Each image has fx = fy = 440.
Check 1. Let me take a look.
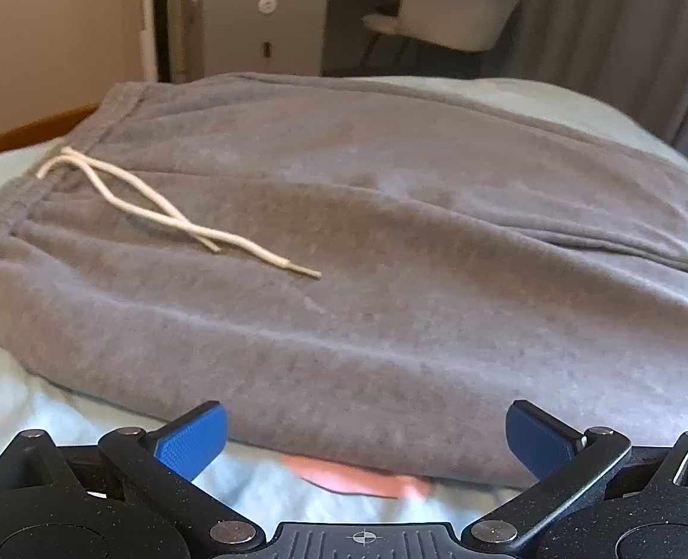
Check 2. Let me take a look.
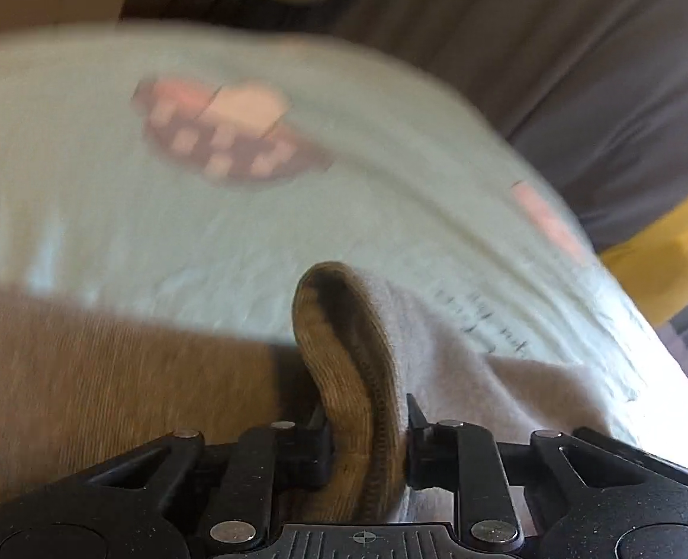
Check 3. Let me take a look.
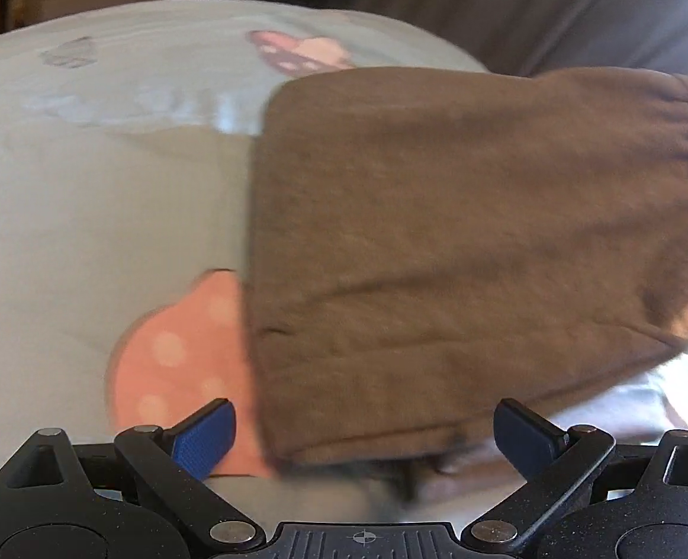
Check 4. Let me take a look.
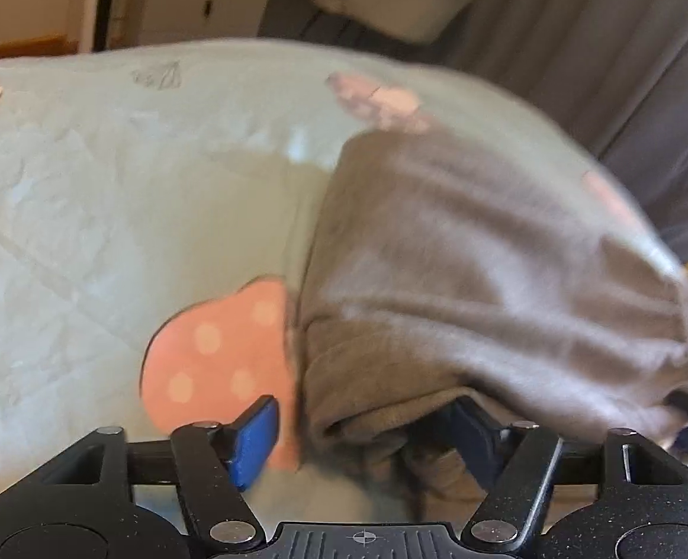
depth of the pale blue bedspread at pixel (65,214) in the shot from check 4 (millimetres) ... 226
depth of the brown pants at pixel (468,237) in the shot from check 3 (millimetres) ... 198
